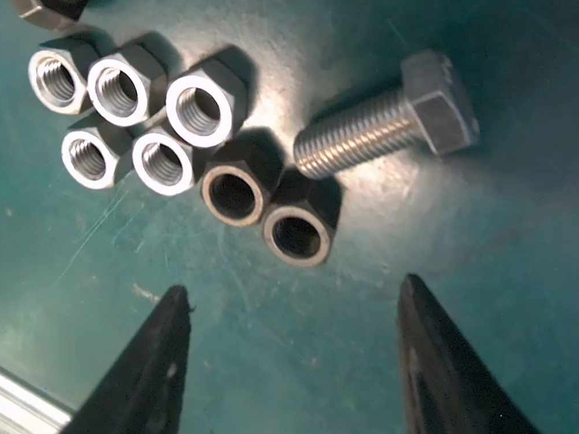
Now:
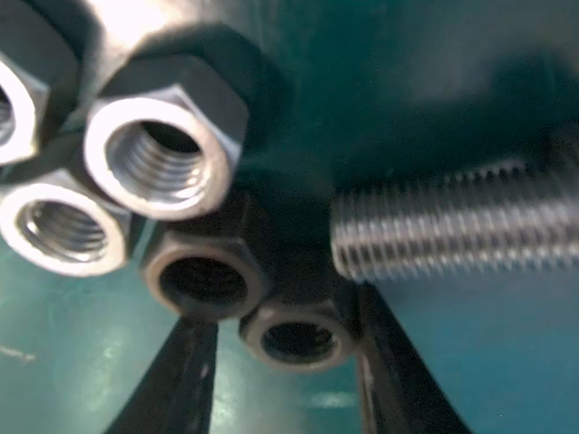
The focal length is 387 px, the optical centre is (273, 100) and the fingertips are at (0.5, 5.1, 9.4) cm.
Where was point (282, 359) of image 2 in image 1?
[291, 255]
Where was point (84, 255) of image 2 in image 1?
[173, 183]
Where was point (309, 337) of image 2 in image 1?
[303, 236]
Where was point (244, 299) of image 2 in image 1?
[255, 205]
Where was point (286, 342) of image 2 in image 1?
[290, 241]
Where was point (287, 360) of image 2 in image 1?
[294, 255]
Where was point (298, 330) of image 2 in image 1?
[299, 236]
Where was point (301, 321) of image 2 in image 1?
[290, 215]
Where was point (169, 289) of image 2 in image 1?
[215, 202]
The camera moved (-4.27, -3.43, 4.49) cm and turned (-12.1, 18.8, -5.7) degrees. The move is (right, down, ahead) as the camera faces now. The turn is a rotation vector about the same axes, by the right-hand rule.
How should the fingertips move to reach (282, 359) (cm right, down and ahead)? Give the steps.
Match in image 1: (291, 255)
Lens distortion: small
Without the rotation = (291, 255) rotated by (12.1, -18.8, 5.7) degrees = (152, 165)
Parallax in y = 165 - 359 = -194 px
Pixels from centre = 165 - 100 = 65 px
Depth = (focal length * move down - pixels from centre * move ahead) / parallax = (387 * (-3.43) - 65 * 4.49) / (-194) = (-1327.41 - 291.85) / (-194) = -1619.26 / (-194) = 8.3 cm
Right of the camera ≈ 0.2 cm
Down from the camera ≈ 5.2 cm
Offset = (right, down, depth) - fingertips = (0.2, 5.2, 8.3) - (0.5, 5.1, 9.4) = (-0.3, 0.1, -1.1) cm
Between the fingers? yes
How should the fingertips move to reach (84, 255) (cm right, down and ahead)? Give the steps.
Match in image 1: (173, 183)
Lens distortion: small
Without the rotation = (173, 183) rotated by (12.1, -18.8, 5.7) degrees = (18, 87)
Parallax in y = 87 - 255 = -168 px
Pixels from centre = 87 - 100 = -13 px
Depth = (focal length * move down - pixels from centre * move ahead) / parallax = (387 * (-3.43) - (-13) * 4.49) / (-168) = (-1327.41 - (-58.37)) / (-168) = -1269.04 / (-168) = 7.6 cm
Right of the camera ≈ -3.7 cm
Down from the camera ≈ 2.8 cm
Offset = (right, down, depth) - fingertips = (-3.7, 2.8, 7.6) - (0.5, 5.1, 9.4) = (-4.2, -2.3, -1.8) cm
Between the fingers? no
